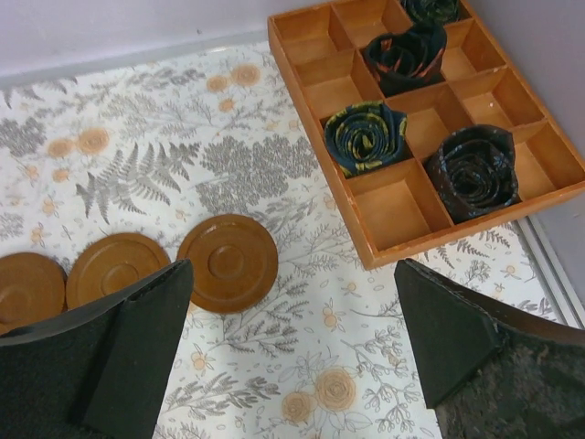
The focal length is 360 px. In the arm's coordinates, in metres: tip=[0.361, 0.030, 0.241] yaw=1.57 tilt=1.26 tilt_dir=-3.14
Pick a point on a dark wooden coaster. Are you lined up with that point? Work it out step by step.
Dark wooden coaster: at (31, 278)
Spot straight below the gripper: (297, 327)
Error right in the picture ≈ -0.284 m
Error up in the picture ≈ 0.048 m
Picture right, in the arm's axes = (cos(yaw), sin(yaw)) = (cos(1.57), sin(1.57)) = (0.001, 1.000)
Picture up, in the arm's axes = (-sin(yaw), cos(yaw)) = (-1.000, 0.001)
Move = error right × picture right + error up × picture up = -0.284 × (0.001, 1.000) + 0.048 × (-1.000, 0.001) = (-0.048, -0.284) m
New position = tip + move = (0.361, 0.030) + (-0.048, -0.284) = (0.313, -0.254) m
Distance to move = √((-0.048)² + (-0.284)²) = 0.288 m
Lined up (within 0.02 m)? 0.288 ≥ 0.02, so no
